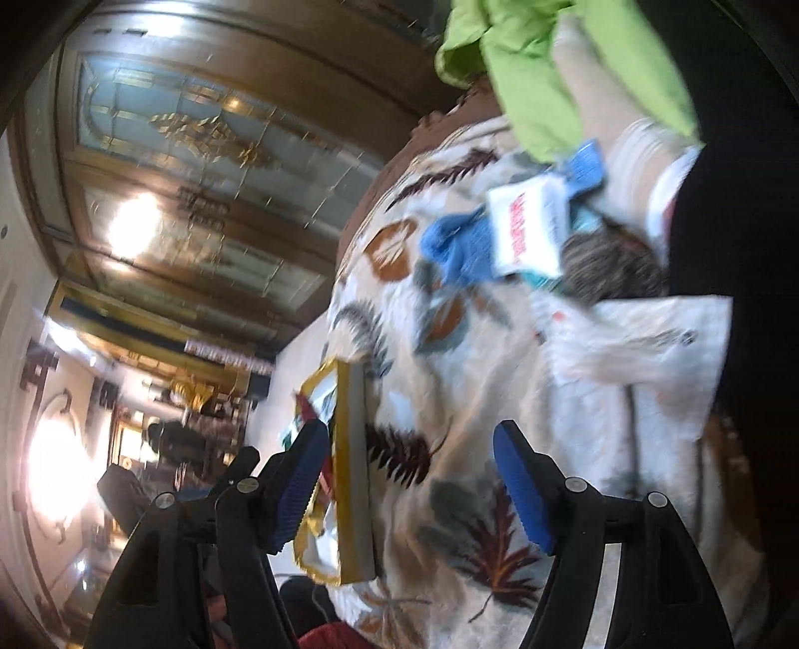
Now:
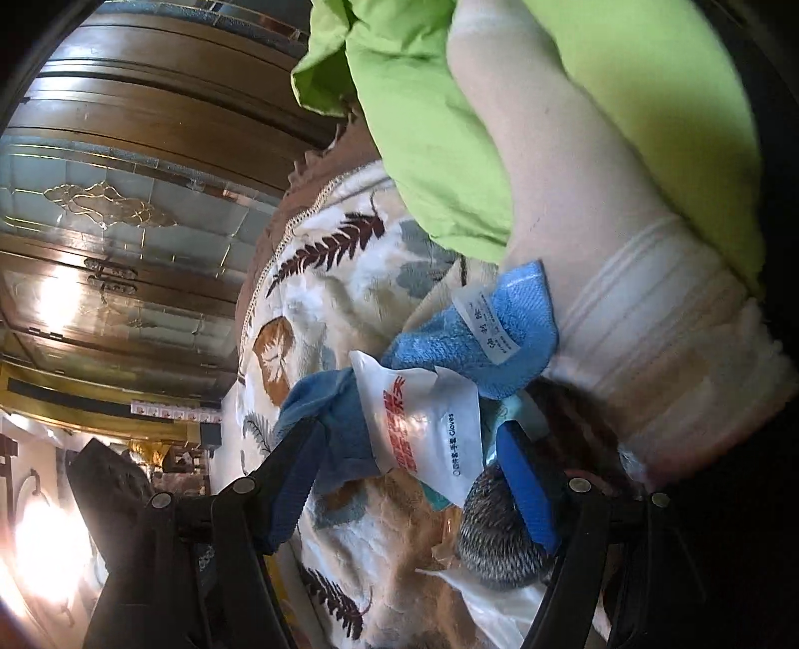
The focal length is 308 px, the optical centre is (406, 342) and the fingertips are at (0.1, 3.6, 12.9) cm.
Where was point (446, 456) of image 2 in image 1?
[549, 230]
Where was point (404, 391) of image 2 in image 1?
[524, 197]
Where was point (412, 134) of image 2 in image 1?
[528, 97]
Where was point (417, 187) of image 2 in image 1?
[529, 126]
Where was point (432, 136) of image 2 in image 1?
[540, 98]
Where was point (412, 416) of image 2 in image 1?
[528, 210]
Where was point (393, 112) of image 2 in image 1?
[516, 84]
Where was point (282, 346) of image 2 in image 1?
[406, 231]
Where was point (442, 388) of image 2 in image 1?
[548, 187]
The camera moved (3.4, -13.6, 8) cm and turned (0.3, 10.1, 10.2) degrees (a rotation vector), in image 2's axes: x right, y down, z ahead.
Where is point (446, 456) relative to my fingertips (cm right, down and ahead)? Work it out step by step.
In image 1: (549, 230)
Lens distortion: too large to triangulate
Depth by eye ≈ 11.9 cm
Right of the camera ≈ 1.6 cm
Down from the camera ≈ 4.6 cm
From the fingertips = (right, down, depth) − fingertips = (1.6, 4.6, 11.9) − (0.1, 3.6, 12.9) = (1.5, 1.0, -1.0) cm
Between the fingers? yes
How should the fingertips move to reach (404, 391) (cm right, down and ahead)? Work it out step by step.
In image 1: (524, 197)
Lens distortion: too large to triangulate
Depth by eye ≈ 12.4 cm
Right of the camera = (x − centre x) × depth ÷ focal length = (404 − 406) × 12.4 ÷ 308 = -0.1 cm
Down from the camera = (y − centre y) × depth ÷ focal length = (391 − 342) × 12.4 ÷ 308 = 2.0 cm
From the fingertips = (right, down, depth) − fingertips = (-0.1, 2.0, 12.4) − (0.1, 3.6, 12.9) = (-0.2, -1.6, -0.5) cm
Between the fingers? maybe
